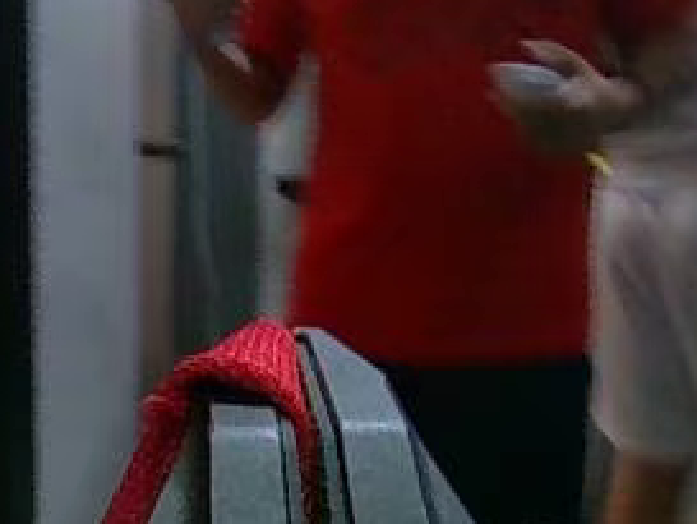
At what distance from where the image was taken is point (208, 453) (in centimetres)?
8.4

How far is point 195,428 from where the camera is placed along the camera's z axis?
0.088m

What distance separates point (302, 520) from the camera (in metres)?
0.080

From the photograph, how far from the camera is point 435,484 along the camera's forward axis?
0.087 meters

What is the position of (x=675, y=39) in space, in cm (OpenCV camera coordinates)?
(33.3, -23.2, 113.5)

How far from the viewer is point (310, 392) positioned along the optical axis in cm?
9.4

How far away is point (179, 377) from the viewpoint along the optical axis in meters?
0.100

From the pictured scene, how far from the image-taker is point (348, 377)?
0.320 feet

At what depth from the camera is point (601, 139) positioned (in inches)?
42.40

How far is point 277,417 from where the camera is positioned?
0.088 metres
